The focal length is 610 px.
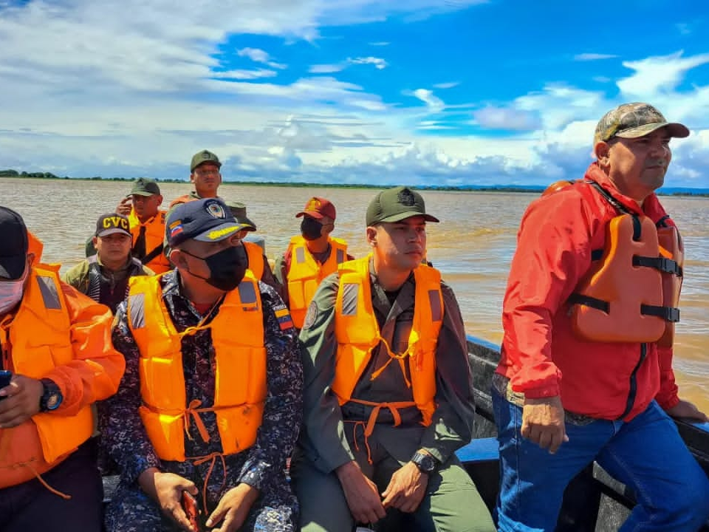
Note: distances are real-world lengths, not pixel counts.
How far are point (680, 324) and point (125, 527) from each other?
8517mm

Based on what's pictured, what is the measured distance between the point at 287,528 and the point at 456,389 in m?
0.90

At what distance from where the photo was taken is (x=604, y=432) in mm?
2260

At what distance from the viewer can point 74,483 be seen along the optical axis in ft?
7.02

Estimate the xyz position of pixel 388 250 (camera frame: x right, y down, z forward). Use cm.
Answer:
(14, -6, 255)

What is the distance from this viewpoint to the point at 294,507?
2.26m

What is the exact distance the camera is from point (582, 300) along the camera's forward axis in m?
2.20

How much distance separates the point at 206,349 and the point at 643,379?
5.38 ft

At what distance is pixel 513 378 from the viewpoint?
80.6 inches

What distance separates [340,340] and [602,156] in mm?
1257

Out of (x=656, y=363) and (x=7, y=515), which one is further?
(x=656, y=363)

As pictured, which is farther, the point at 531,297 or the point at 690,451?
the point at 690,451

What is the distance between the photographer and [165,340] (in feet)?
7.37

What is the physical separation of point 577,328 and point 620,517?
1027 mm

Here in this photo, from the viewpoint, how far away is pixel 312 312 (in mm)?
2604

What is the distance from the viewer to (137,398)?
2351 mm

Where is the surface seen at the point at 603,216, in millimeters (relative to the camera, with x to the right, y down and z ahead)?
(897, -180, 2230)

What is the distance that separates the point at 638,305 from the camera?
7.17 ft

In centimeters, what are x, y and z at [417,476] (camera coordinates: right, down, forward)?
(24, 81, 236)

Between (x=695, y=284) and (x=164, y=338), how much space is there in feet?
39.8
